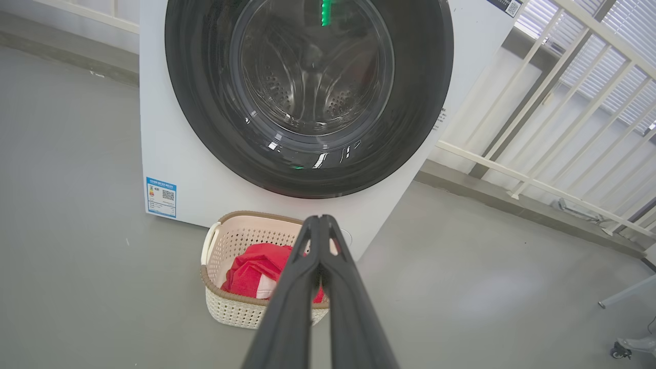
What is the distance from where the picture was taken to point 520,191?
5.846 feet

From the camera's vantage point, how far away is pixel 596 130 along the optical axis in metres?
1.57

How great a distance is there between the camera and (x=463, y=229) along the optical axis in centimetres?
128.3

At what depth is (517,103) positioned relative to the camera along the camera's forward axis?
156.5 centimetres

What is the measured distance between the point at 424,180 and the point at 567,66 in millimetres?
1025

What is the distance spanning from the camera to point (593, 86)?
1413 mm

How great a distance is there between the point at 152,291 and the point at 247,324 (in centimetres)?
22.3

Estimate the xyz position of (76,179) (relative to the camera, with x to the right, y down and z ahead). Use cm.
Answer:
(-71.1, -5.3, 67.7)

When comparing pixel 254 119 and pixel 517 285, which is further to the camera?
pixel 517 285

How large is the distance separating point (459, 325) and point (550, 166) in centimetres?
165.5

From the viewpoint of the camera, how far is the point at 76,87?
103.6cm

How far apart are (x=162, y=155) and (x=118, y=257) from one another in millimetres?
255

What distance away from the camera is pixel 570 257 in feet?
4.96

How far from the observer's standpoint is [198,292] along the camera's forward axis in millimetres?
561

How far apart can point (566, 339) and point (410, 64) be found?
1170mm

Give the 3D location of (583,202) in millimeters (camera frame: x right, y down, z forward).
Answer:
(1992, 34, 1878)

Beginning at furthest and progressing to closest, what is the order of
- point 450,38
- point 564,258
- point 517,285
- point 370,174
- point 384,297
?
point 564,258, point 517,285, point 384,297, point 370,174, point 450,38

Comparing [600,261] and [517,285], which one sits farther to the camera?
[600,261]

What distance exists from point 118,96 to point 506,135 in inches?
86.78

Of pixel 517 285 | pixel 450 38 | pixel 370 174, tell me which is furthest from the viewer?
pixel 517 285

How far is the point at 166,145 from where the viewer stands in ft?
1.76

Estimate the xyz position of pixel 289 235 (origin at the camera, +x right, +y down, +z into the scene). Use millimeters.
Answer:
(-104, 100, 665)

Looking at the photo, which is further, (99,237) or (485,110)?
(485,110)
